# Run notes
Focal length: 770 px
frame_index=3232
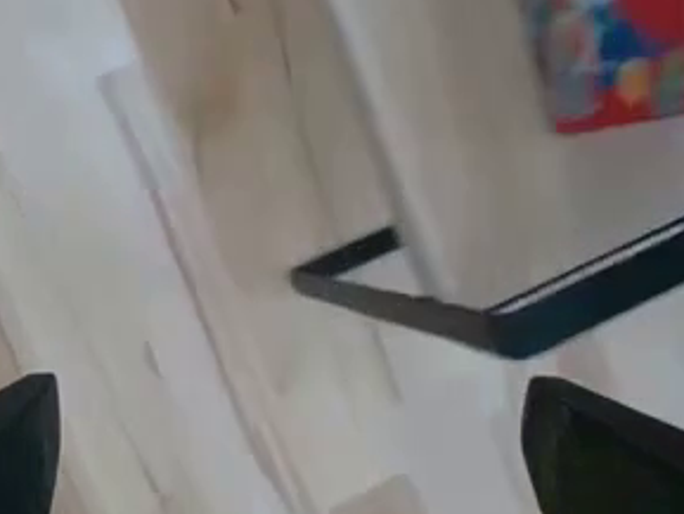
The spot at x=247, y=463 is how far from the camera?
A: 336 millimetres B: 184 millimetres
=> A: 336 millimetres
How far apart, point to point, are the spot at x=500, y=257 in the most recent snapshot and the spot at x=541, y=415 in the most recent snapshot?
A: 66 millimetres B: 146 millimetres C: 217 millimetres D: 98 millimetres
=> D: 98 millimetres
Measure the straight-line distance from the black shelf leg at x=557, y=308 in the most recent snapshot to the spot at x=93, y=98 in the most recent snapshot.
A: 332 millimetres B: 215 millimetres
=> B: 215 millimetres
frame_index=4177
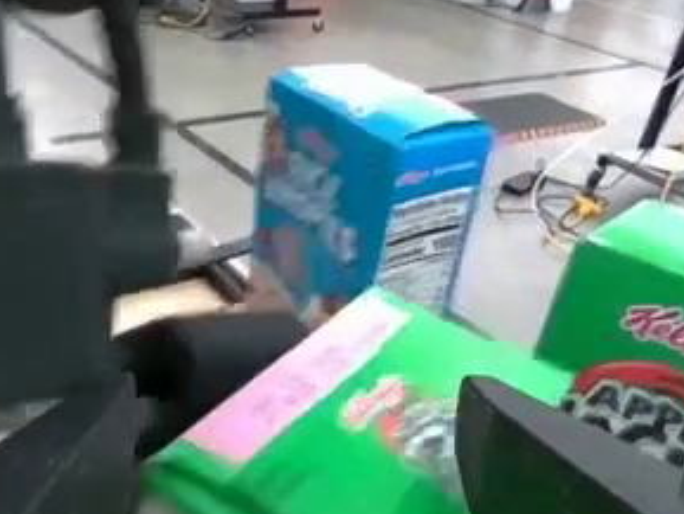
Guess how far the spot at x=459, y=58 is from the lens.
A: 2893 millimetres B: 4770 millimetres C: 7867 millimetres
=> B: 4770 millimetres
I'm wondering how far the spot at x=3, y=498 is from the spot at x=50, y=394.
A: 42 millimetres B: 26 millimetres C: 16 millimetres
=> A: 42 millimetres
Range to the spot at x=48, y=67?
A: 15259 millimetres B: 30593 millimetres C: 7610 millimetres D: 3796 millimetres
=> D: 3796 millimetres
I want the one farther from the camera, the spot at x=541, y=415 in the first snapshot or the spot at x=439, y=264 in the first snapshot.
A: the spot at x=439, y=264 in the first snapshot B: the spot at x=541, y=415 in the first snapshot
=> A: the spot at x=439, y=264 in the first snapshot
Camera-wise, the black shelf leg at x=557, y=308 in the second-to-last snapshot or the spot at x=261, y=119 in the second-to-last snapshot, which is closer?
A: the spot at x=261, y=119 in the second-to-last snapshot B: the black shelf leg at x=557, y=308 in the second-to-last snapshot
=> B: the black shelf leg at x=557, y=308 in the second-to-last snapshot
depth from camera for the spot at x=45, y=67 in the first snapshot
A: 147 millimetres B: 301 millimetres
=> B: 301 millimetres
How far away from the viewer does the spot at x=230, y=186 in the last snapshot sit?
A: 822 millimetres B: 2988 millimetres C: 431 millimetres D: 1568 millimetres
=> B: 2988 millimetres
